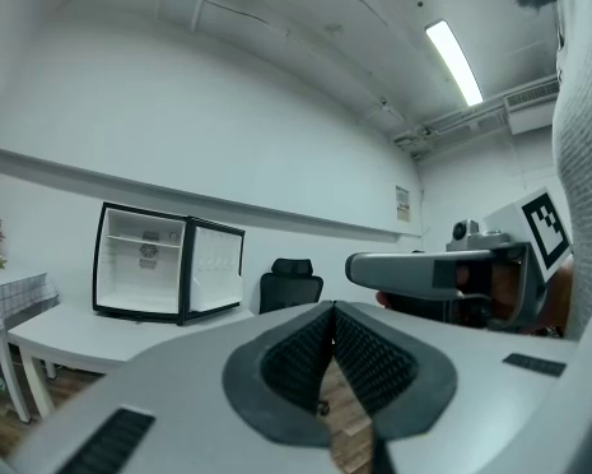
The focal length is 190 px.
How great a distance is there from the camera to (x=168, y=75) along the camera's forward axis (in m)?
1.194

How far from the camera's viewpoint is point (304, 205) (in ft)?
6.022

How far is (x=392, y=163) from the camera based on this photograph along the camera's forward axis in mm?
2648

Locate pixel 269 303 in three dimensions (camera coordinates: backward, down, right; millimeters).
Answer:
(-1639, 567, -232)

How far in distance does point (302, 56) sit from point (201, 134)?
1398 mm

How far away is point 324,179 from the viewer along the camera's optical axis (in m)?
1.961

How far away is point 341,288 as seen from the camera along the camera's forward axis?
2129 millimetres

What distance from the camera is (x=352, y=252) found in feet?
7.299

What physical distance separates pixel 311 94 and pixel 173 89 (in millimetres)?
1491

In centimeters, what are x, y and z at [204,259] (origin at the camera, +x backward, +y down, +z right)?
(-92.2, 11.4, -44.3)

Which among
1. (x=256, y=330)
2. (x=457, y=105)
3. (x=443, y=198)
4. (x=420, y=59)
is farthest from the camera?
(x=443, y=198)

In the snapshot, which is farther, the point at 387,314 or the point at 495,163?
the point at 495,163

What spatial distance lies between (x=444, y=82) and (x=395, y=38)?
0.953m

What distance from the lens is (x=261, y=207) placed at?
163.4cm

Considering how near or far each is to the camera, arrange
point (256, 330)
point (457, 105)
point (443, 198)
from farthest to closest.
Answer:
point (443, 198) → point (457, 105) → point (256, 330)

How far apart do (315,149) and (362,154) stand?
79.4 cm

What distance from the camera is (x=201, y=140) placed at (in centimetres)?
138.2

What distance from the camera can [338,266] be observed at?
2.107m

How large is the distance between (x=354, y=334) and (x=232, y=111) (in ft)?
6.276

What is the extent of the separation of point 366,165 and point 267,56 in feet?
5.924

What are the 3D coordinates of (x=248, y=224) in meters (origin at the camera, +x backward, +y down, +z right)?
(-1.659, -0.099, -0.405)

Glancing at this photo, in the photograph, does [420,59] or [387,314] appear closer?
[387,314]

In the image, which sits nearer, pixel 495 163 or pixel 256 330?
pixel 256 330
